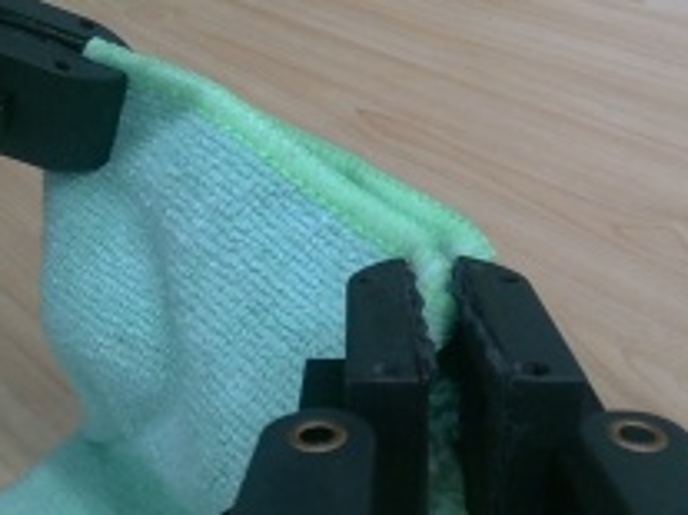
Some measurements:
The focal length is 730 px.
Depth-wise, the spot at pixel column 486, row 184 exceeds the spot at pixel column 121, row 493 by 0.09m.
Out of the spot at pixel column 649, row 177 and the spot at pixel column 470, row 41, closest to the camera is the spot at pixel column 649, row 177.
The distance from the spot at pixel column 363, row 107 to the spot at pixel column 486, row 184 is 0.08m.
The spot at pixel column 250, row 380 lies at roughly 0.11m from the camera.
The straight-line distance between the spot at pixel column 121, row 493 and the spot at pixel column 98, row 131 is 0.11m.
Measured in 3D, the distance from the spot at pixel column 649, row 177 to the spot at pixel column 470, row 41 is 0.13m.
